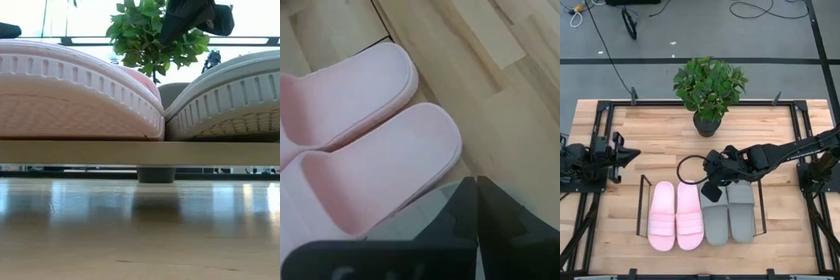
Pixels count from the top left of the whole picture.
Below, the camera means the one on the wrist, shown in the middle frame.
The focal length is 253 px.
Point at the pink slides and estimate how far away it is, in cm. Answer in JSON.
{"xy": [330, 140], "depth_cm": 25.7}
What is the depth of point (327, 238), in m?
0.206
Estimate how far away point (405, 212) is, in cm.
21.7
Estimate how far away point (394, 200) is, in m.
0.237
